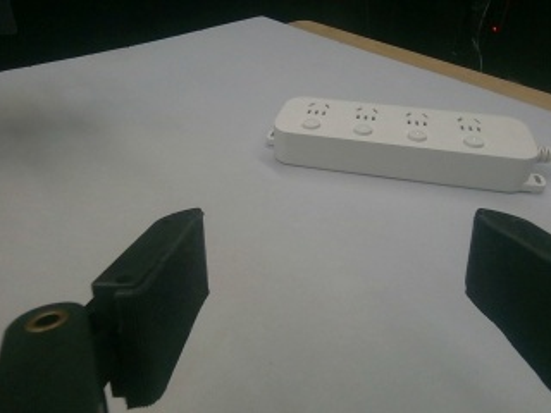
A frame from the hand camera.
Q: Tell me the distance between the spot at (207, 119) and the spot at (286, 217). Give it in inches. A rough figure will do. Number only.
A: 7
Q: From where this photo was taken, how far away is the spot at (207, 119), in inches? A rough figure will do. Number only.
A: 15
Q: What's the camera's distance to the spot at (315, 172), in inches? A rough figure will do. Number only.
A: 12
